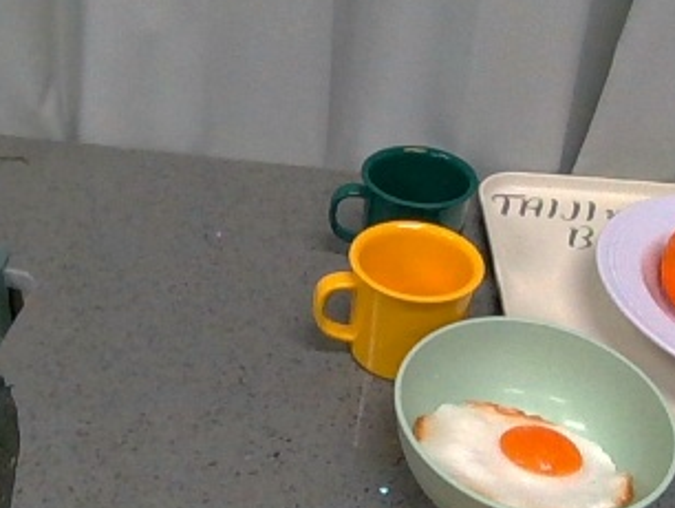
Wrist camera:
camera range gap the surface at (166, 54) over the surface at (153, 358): 0.16 metres
depth at the surface at (245, 376): 0.51 metres
the surface at (208, 7) distance to camera: 0.66 metres
the surface at (585, 312) camera depth: 0.59 metres
the surface at (5, 272) camera distance: 0.58 metres
estimated 3D distance, the surface at (5, 272) to the surface at (153, 358): 0.14 metres
camera-to-surface at (298, 213) distance: 0.67 metres
